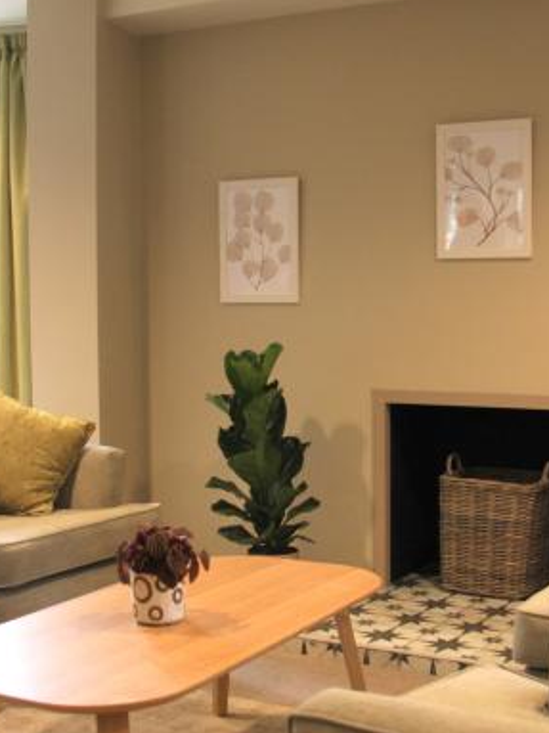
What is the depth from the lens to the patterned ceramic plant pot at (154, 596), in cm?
275.0
